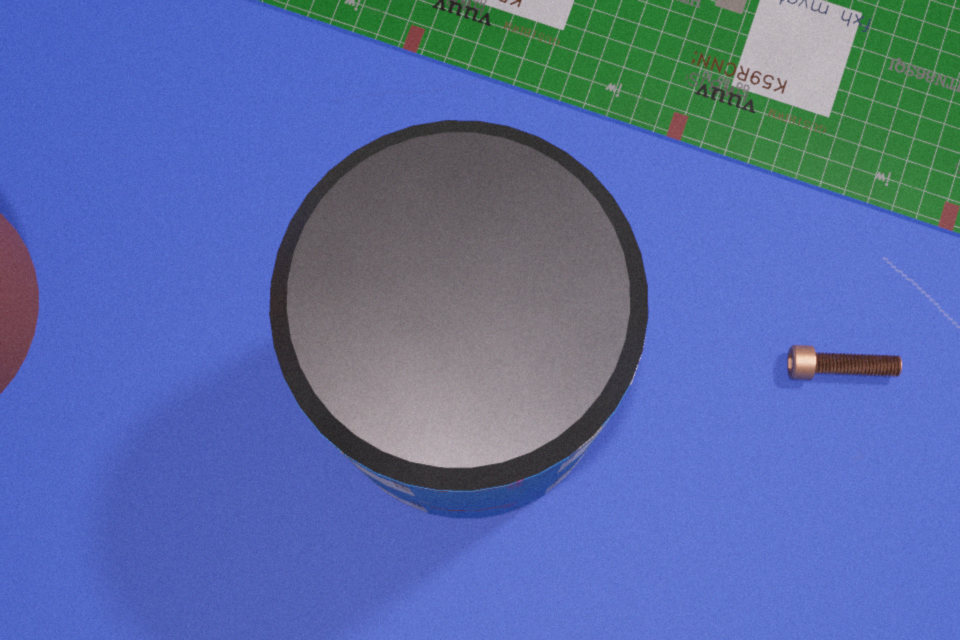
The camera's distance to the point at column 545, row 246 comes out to 25.7 cm.
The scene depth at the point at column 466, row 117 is 37.8 cm.
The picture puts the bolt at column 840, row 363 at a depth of 35.6 cm.
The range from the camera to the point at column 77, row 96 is 38.0 cm.
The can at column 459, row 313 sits 25.5 cm from the camera.
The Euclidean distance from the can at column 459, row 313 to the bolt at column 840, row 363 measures 14.3 cm.
